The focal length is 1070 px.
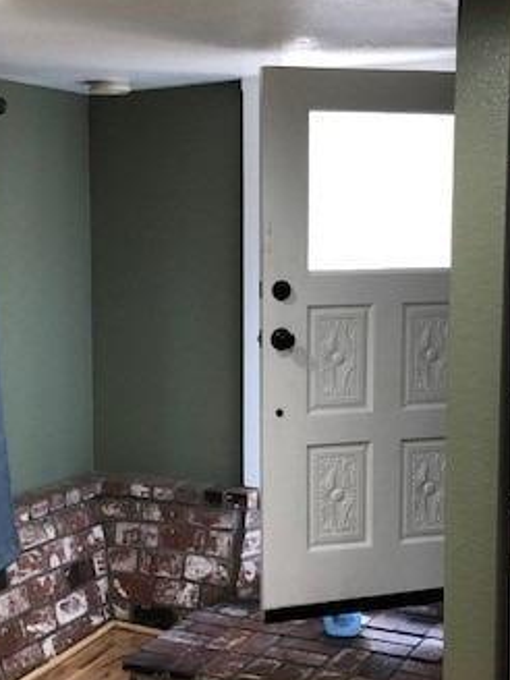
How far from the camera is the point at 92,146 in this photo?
4.39m

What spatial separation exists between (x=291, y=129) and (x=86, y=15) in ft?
2.69

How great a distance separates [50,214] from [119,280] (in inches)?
15.9

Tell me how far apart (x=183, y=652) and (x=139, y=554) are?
2.50 ft

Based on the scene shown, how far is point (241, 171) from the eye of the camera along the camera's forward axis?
13.6 feet

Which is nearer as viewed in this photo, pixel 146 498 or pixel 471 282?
pixel 471 282

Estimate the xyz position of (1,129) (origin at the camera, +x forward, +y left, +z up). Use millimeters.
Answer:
(3906, 930, 770)

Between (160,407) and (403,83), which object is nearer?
(403,83)

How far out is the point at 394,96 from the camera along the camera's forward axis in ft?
11.3

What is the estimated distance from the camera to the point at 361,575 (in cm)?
351

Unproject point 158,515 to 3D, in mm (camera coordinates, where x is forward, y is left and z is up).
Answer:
(4234, 384, -698)

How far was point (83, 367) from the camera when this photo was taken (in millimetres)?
4448

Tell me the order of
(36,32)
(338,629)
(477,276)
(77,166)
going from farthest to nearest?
(77,166) > (338,629) > (36,32) > (477,276)

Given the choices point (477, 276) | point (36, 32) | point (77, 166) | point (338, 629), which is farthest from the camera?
point (77, 166)

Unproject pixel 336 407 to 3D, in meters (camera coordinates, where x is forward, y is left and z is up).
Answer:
(3.44, -0.26, -0.22)

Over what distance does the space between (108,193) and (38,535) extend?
1.42 meters

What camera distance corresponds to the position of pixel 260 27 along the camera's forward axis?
3.01 metres

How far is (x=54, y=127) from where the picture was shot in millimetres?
4198

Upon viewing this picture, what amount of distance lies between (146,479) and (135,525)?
187 mm

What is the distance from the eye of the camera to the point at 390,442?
11.5ft

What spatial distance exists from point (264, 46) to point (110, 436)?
73.1 inches

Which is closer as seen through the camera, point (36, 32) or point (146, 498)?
point (36, 32)

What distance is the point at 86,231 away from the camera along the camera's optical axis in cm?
441
